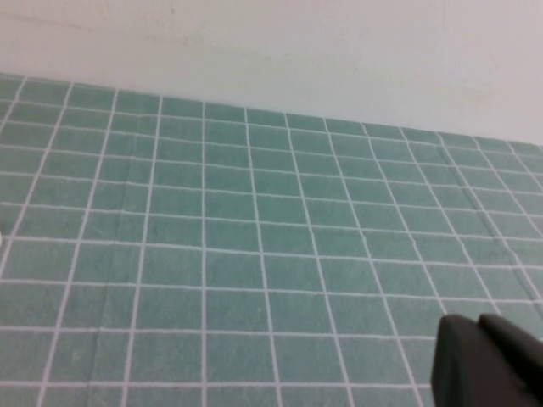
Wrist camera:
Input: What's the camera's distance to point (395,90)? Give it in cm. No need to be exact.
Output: 64 cm
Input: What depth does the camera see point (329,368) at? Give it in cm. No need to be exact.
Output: 37 cm
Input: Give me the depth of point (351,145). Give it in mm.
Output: 620 mm
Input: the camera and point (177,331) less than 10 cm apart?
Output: No
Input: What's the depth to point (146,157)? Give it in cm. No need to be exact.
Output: 52 cm
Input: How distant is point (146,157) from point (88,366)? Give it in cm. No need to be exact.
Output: 24 cm
